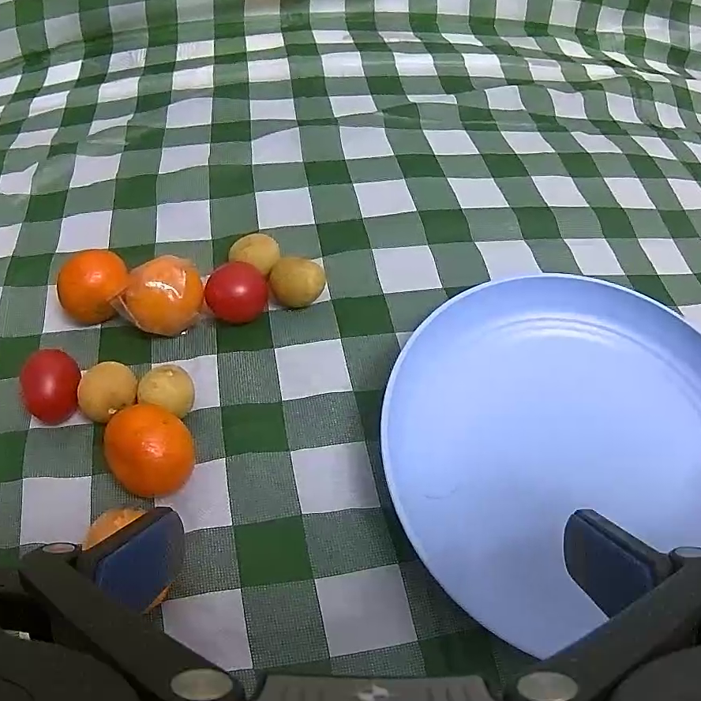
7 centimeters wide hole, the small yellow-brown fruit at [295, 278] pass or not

yes

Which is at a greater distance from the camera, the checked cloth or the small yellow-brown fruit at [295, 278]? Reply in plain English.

Farther: the checked cloth

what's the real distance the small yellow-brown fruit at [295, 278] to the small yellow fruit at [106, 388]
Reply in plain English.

About 10.7 centimeters apart.

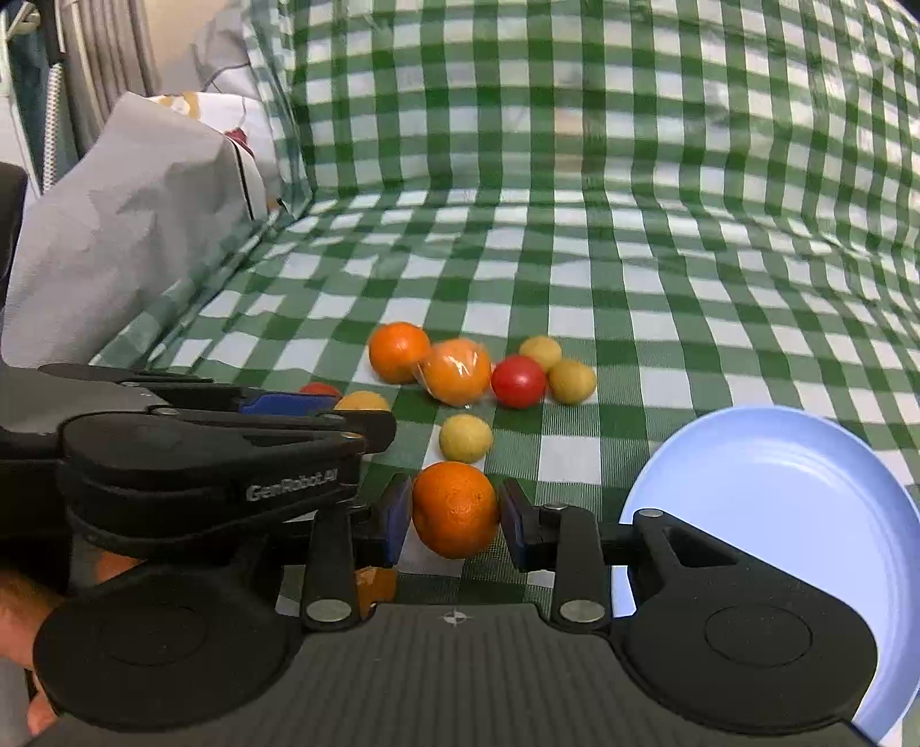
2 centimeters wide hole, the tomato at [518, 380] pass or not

no

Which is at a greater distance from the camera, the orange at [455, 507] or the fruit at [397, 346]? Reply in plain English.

Farther: the fruit

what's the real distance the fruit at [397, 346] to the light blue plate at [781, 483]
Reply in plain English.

About 23.6 centimeters apart.

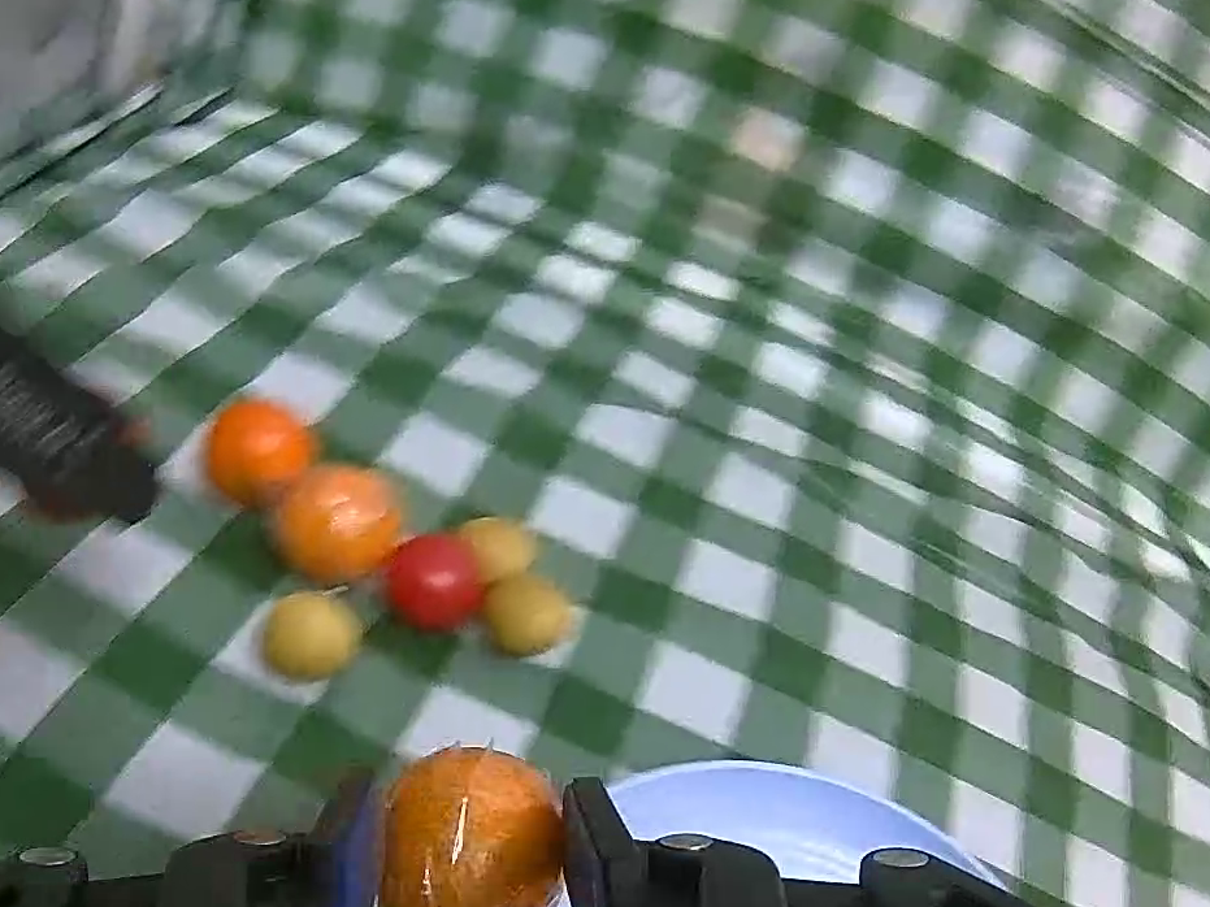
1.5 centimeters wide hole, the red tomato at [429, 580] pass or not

no

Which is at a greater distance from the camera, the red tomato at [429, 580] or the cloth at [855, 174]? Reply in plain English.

Farther: the cloth

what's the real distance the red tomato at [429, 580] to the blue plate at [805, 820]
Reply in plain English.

About 13.8 centimeters apart.

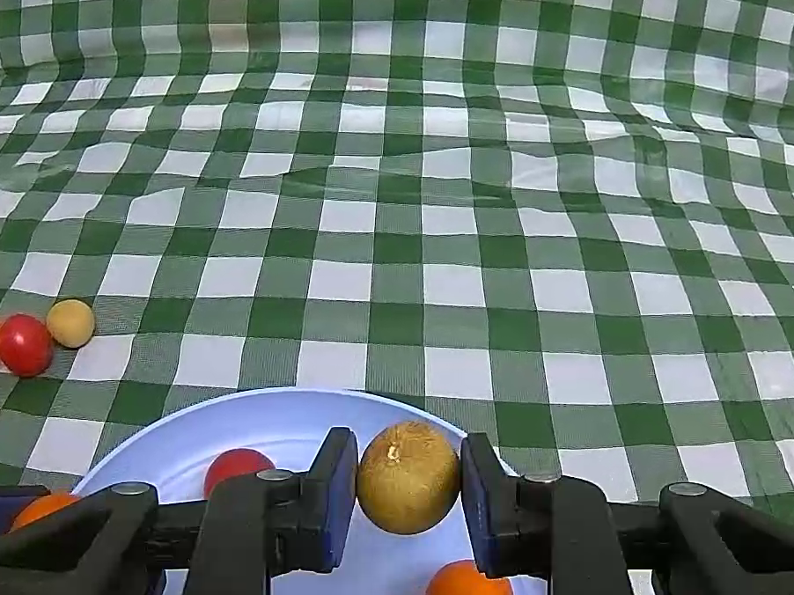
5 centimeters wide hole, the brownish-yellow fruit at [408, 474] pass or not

yes

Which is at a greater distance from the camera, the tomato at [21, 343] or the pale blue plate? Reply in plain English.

Farther: the tomato

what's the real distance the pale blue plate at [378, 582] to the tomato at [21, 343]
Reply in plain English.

About 20.9 centimeters apart.

